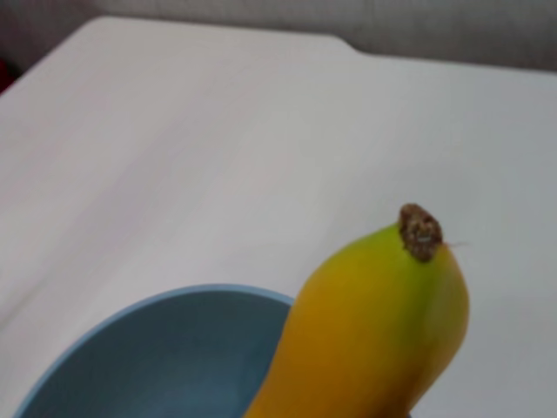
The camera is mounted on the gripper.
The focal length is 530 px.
From this vantage point, how far off is the spot at (x=293, y=178)? -> 44.8 cm
Which one is deeper in the image, the spot at (x=5, y=332) or the spot at (x=459, y=386)? -> The spot at (x=5, y=332)
Need depth of the spot at (x=94, y=195) from the camera. -> 50.5 cm
If I'm looking through this camera, how far away is the spot at (x=214, y=226)? -> 43.5 cm
How far does the camera sit from the spot at (x=498, y=23)? -> 47.5 cm
Estimate depth: the spot at (x=498, y=70). -> 46.7 cm
